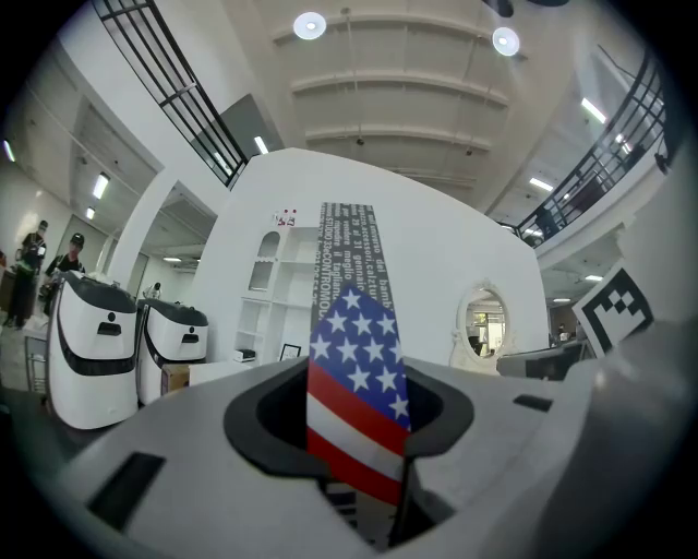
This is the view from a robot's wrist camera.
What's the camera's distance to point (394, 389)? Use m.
0.076 m
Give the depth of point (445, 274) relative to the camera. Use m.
1.338 m
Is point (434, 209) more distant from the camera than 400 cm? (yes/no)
no
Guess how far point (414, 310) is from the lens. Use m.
1.262 m
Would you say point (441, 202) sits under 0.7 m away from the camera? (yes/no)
no
